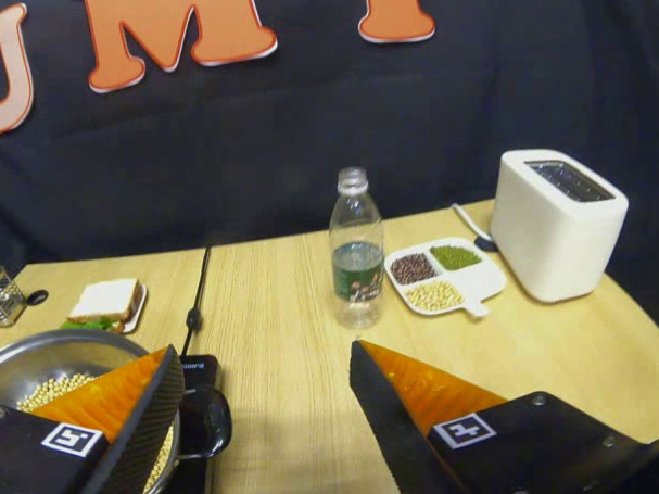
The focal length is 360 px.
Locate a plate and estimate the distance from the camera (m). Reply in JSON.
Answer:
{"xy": [135, 316], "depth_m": 0.447}

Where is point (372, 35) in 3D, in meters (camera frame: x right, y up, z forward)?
(0.100, 0.422, 0.516)

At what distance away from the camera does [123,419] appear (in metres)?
0.080

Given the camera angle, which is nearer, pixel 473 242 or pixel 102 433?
pixel 102 433

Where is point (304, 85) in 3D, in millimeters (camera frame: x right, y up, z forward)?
(-34, 321, 552)

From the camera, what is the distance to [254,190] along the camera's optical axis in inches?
25.54

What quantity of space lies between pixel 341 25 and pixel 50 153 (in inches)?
24.56

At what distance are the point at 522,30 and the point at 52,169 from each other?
106.8 centimetres

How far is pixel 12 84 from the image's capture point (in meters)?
0.371

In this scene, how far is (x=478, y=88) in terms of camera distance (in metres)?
0.613

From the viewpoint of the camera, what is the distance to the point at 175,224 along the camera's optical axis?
0.649 metres

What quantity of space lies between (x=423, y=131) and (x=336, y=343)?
19.21 inches

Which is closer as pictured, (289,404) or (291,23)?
(289,404)

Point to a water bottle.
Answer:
(357, 252)

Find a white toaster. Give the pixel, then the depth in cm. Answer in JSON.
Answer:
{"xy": [554, 225], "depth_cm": 36.1}

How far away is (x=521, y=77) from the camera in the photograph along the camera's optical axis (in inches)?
24.00

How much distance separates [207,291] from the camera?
52.4 centimetres

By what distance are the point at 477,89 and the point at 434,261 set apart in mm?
425

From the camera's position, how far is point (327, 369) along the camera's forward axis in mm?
390

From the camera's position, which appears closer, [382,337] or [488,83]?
[382,337]
